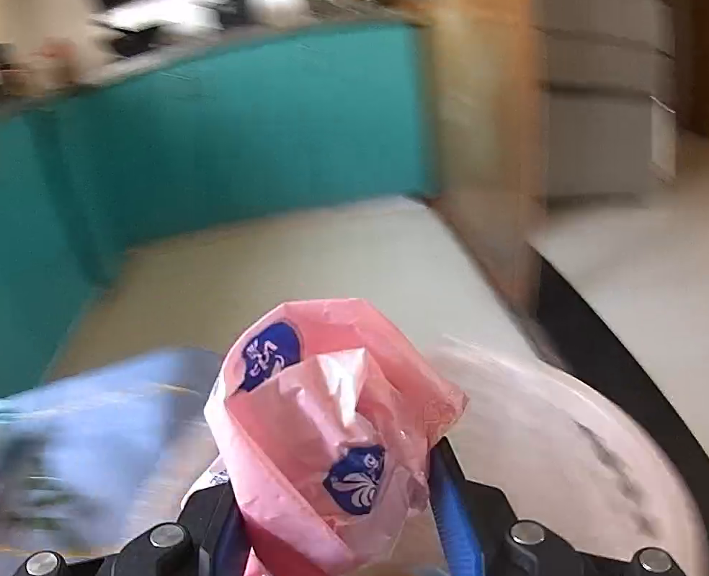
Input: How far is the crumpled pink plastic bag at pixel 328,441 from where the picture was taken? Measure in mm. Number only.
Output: 90
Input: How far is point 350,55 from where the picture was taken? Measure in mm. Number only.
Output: 1498
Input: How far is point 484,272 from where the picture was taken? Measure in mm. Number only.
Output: 1275
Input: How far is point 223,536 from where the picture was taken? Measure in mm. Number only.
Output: 75
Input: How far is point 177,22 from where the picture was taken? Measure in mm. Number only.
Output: 1679
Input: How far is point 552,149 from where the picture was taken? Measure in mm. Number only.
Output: 1601
